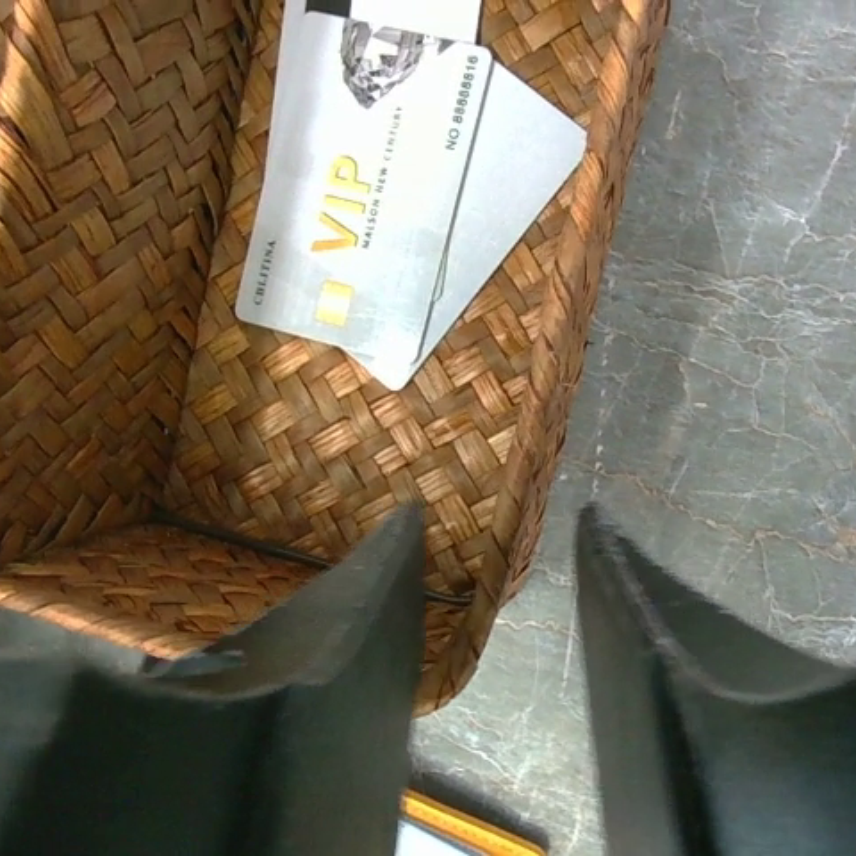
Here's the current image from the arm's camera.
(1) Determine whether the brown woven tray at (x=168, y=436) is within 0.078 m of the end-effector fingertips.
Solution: no
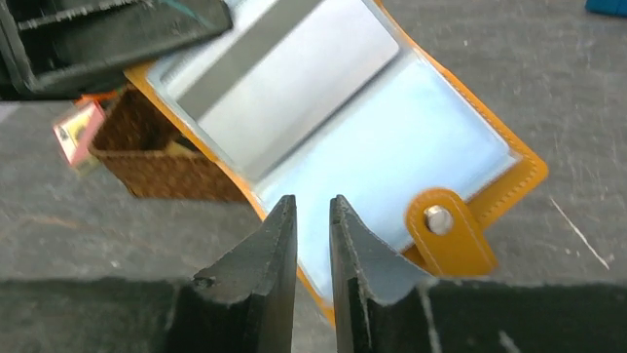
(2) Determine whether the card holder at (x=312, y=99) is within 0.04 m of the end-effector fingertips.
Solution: no
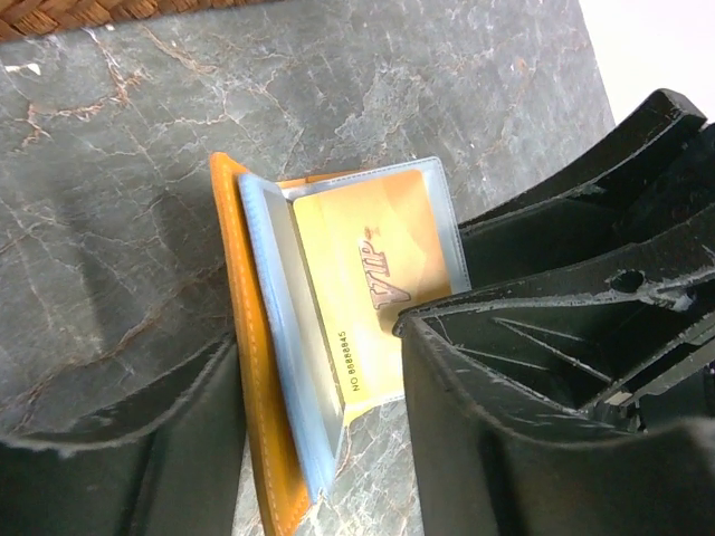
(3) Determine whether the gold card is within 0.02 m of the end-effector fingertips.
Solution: no
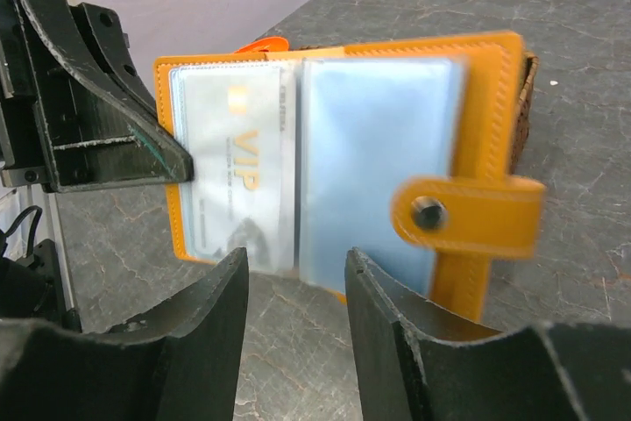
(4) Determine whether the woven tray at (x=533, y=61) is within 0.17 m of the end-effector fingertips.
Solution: no
